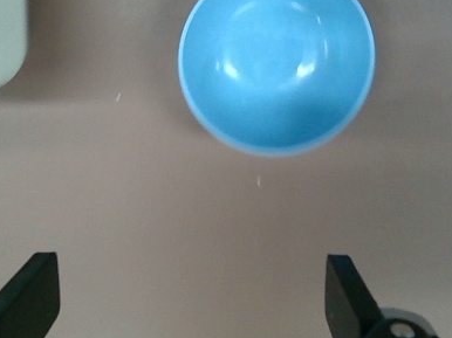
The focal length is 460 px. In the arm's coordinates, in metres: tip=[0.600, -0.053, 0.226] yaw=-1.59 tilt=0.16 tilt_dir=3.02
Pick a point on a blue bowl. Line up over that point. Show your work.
Blue bowl: at (278, 53)
Spot straight below the gripper: (212, 119)
Offset right in the image ≈ 0.053 m
Offset up in the image ≈ 0.057 m
Image right, in the arm's axes = (cos(yaw), sin(yaw)) = (cos(-1.59), sin(-1.59)) = (-0.019, -1.000)
Image up, in the arm's axes = (-sin(yaw), cos(yaw)) = (1.000, -0.019)
Move = offset right × image right + offset up × image up = 0.053 × (-0.019, -1.000) + 0.057 × (1.000, -0.019) = (0.056, -0.054) m
Goal = tip + move = (0.600, -0.053) + (0.056, -0.054) = (0.656, -0.107) m
Distance to move = √(0.056² + (-0.054)²) = 0.078 m
Lined up to begin with (within 0.02 m)? 0.078 ≥ 0.02, so no
